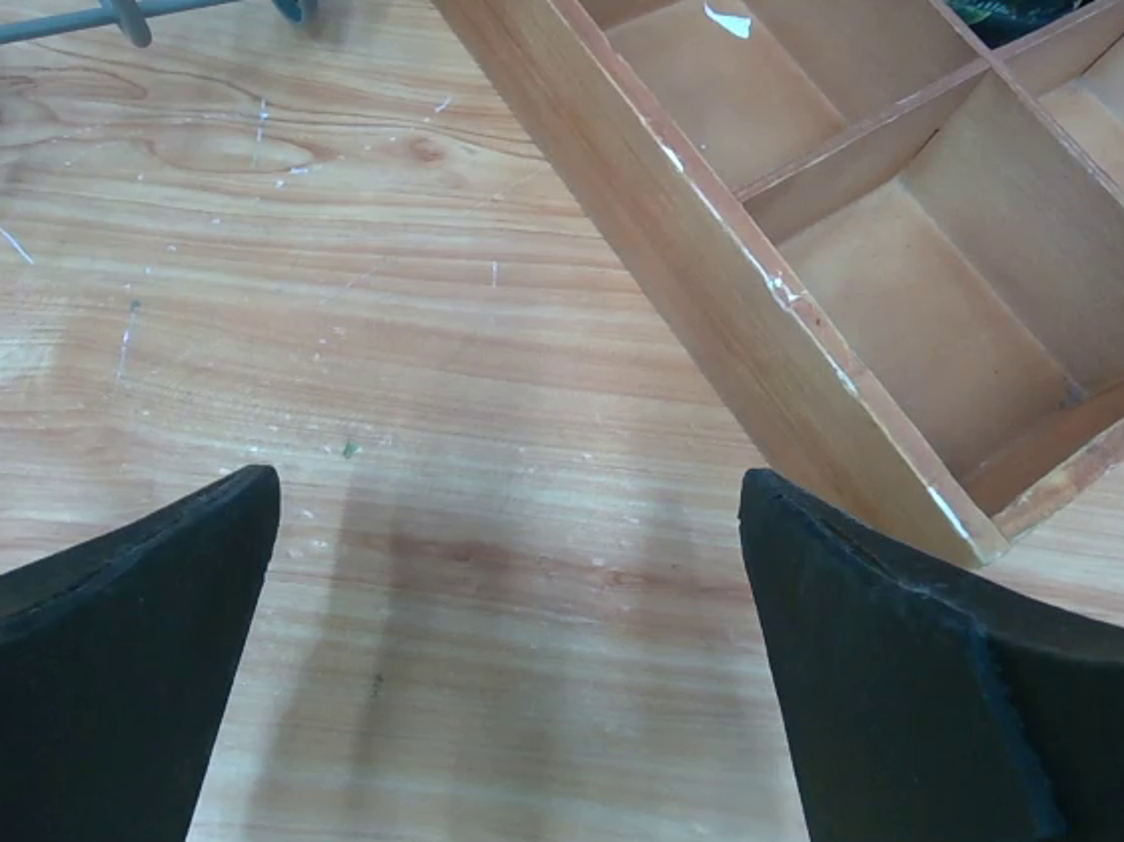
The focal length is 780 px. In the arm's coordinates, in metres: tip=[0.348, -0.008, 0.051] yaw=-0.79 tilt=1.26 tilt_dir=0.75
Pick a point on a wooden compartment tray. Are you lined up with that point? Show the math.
Wooden compartment tray: pixel (805, 312)
Going straight down, the gripper lands at: (493, 529)
Offset right in the picture ≈ 0.059 m
Offset up in the picture ≈ 0.036 m
Picture right, in the arm's axes = (cos(yaw), sin(yaw)) = (cos(-0.79), sin(-0.79)) = (0.704, -0.710)
Picture up, in the arm's axes = (-sin(yaw), cos(yaw)) = (0.710, 0.704)
Move = offset right × picture right + offset up × picture up = 0.059 × (0.704, -0.710) + 0.036 × (0.710, 0.704) = (0.067, -0.017) m
Goal = tip + move = (0.348, -0.008) + (0.067, -0.017) = (0.415, -0.025) m
Length of the move = √(0.067² + (-0.017)²) = 0.069 m
Lined up (within 0.02 m)? 0.069 ≥ 0.02, so no
